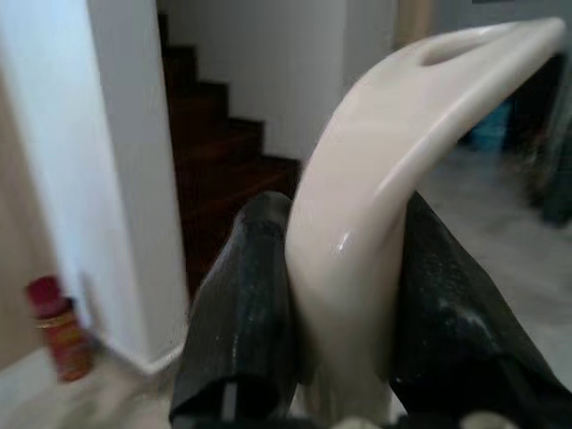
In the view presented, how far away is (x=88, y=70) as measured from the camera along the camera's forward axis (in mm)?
694

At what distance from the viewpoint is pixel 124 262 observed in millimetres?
845

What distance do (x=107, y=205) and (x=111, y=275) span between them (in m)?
0.199

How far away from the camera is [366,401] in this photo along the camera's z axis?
0.212 feet

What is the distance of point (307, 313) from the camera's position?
0.060 meters

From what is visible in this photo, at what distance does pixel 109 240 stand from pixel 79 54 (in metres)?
0.406

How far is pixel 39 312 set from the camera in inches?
35.87

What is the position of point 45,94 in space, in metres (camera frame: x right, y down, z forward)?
(-0.535, -0.257, 0.804)

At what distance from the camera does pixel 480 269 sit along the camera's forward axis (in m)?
0.062

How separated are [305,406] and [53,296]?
106.1cm

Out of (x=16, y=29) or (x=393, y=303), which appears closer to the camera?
(x=393, y=303)

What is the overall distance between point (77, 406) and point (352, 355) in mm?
1159

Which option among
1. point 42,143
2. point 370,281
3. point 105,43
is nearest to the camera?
point 370,281

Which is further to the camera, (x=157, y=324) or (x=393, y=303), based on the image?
(x=157, y=324)

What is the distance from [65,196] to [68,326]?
1.151 feet

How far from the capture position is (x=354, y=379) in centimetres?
6.3

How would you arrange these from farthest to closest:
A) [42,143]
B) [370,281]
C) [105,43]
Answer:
[42,143], [105,43], [370,281]

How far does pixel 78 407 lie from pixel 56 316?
247 mm

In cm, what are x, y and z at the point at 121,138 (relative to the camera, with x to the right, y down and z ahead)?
(-33.6, -14.5, 73.9)

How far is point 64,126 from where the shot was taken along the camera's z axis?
0.803 metres

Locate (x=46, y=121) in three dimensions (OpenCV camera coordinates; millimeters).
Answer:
(-555, -205, 837)

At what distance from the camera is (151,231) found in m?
0.841

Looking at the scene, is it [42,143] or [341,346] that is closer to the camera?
[341,346]
